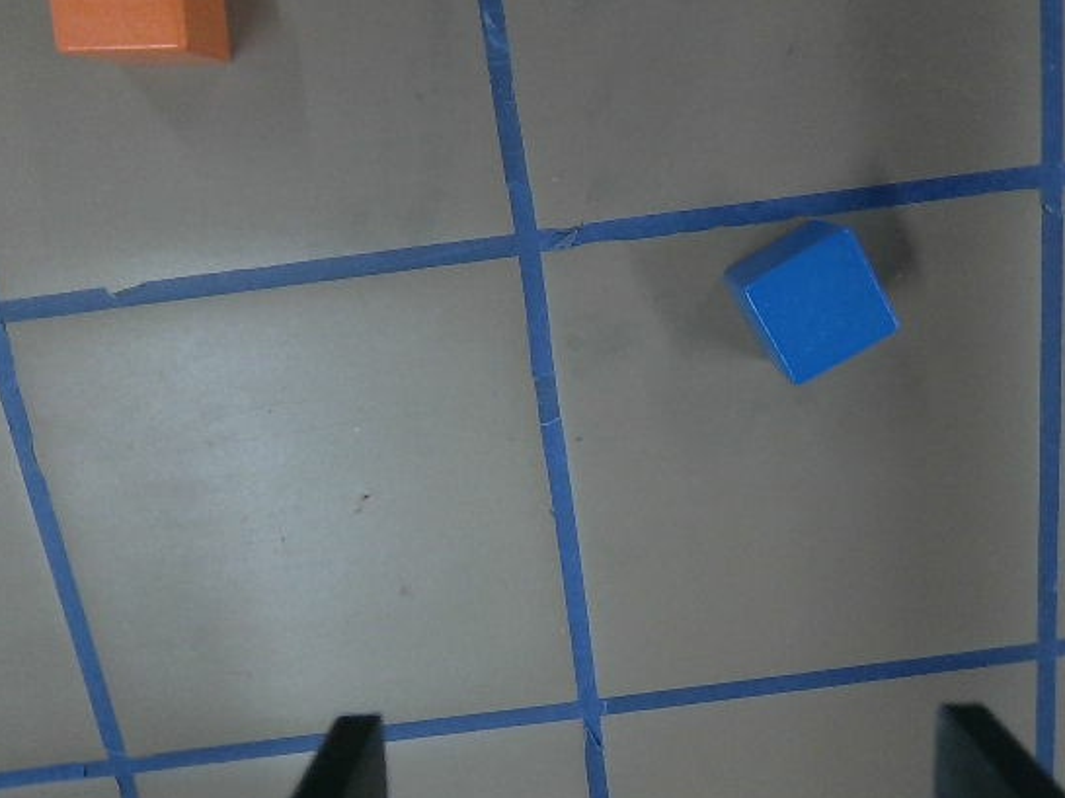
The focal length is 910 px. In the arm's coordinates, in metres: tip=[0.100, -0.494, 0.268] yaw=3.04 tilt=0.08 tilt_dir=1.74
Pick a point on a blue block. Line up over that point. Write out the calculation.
Blue block: at (810, 295)
Where the gripper would land: (600, 415)
Gap right in the picture ≈ 0.084 m
Gap up in the picture ≈ 0.058 m
Picture right, in the arm's axes = (cos(yaw), sin(yaw)) = (cos(3.04), sin(3.04)) = (-0.995, 0.101)
Picture up, in the arm's axes = (-sin(yaw), cos(yaw)) = (-0.101, -0.995)
Move = gap right * picture right + gap up * picture up = 0.084 * (-0.995, 0.101) + 0.058 * (-0.101, -0.995) = (-0.089, -0.049) m
Target = tip + move = (0.100, -0.494) + (-0.089, -0.049) = (0.011, -0.543) m
Distance to move = sqrt((-0.089)^2 + (-0.049)^2) = 0.102 m
Lined up before moving (within 0.02 m)? 0.102 >= 0.02, so no
